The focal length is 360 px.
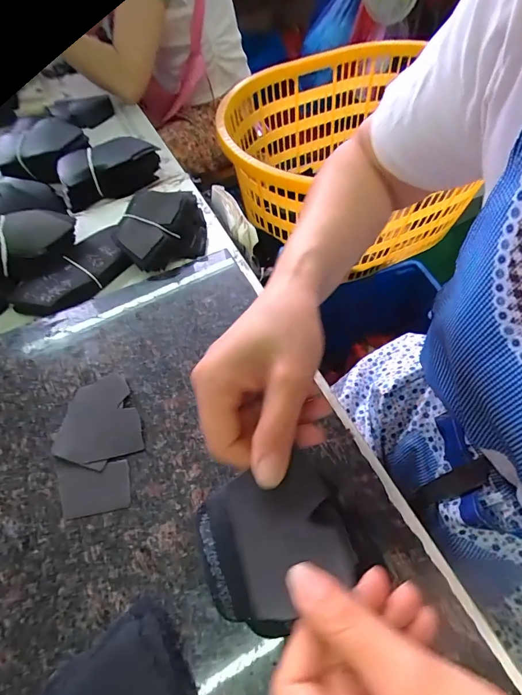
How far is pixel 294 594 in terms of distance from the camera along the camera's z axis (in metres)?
0.173

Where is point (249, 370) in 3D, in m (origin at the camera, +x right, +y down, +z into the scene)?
(-0.007, 0.014, 0.211)

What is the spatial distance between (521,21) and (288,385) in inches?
8.52

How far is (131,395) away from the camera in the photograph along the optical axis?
335mm

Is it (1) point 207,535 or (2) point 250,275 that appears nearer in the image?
(1) point 207,535

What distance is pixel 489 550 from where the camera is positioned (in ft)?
1.042

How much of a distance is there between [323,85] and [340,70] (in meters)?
0.046

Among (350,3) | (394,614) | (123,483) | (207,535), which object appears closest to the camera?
(394,614)

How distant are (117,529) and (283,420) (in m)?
0.171

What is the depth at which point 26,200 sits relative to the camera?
538 millimetres

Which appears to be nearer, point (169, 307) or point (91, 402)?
point (91, 402)

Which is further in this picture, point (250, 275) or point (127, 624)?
point (250, 275)

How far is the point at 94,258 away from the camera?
444 millimetres

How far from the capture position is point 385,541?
0.258 meters

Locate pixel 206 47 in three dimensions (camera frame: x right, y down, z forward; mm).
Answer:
(-119, -649, 787)

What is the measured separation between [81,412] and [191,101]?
2.856 ft

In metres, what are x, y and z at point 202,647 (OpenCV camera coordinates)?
(-0.038, 0.192, 0.233)

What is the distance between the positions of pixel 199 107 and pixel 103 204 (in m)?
0.535

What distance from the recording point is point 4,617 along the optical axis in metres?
0.248

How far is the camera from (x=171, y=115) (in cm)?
89.7

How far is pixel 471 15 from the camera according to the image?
0.692 ft

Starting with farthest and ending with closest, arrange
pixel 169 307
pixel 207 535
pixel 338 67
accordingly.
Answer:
1. pixel 338 67
2. pixel 169 307
3. pixel 207 535

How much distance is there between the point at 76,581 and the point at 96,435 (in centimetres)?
10.6
